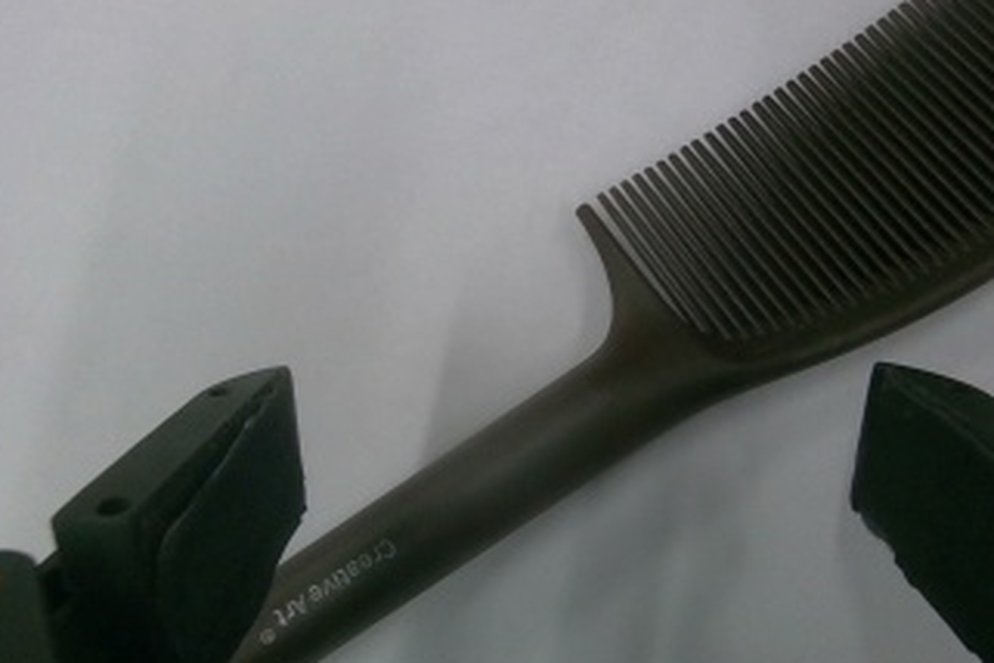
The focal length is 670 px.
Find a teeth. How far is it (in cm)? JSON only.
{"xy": [812, 209], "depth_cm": 12.4}
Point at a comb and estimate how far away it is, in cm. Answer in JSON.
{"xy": [927, 153], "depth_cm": 12.3}
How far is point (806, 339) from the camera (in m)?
0.120
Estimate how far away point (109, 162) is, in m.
0.162
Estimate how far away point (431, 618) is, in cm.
13.6
